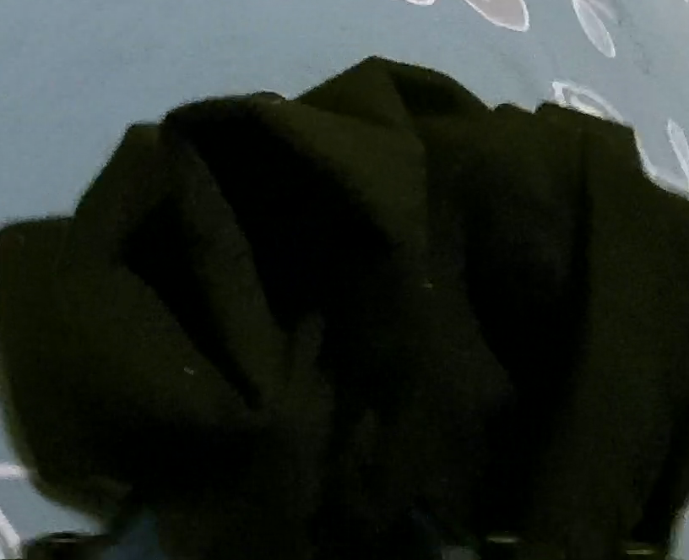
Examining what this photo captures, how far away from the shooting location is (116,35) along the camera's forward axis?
0.819ft

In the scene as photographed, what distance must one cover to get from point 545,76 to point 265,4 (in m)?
0.196

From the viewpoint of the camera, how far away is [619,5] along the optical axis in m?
0.509

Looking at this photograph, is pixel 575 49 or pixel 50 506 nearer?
pixel 50 506

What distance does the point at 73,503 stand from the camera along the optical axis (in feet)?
0.585

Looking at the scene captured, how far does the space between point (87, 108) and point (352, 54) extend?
14.0cm

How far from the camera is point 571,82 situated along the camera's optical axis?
40.7 cm

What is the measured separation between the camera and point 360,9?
329mm

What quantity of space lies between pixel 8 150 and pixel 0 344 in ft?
0.251

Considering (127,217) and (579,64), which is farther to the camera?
(579,64)

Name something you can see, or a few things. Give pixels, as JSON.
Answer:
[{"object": "black garment", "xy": [377, 296]}]

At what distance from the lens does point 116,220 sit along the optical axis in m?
0.156

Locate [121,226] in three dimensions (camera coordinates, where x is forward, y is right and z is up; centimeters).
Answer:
(15.6, -5.7, 1.5)

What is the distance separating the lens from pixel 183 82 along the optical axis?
0.257 m

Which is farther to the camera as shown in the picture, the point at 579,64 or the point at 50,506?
the point at 579,64

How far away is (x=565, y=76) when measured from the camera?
405 millimetres

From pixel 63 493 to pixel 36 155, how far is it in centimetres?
12.4

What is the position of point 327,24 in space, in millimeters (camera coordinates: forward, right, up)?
(312, -7, 134)
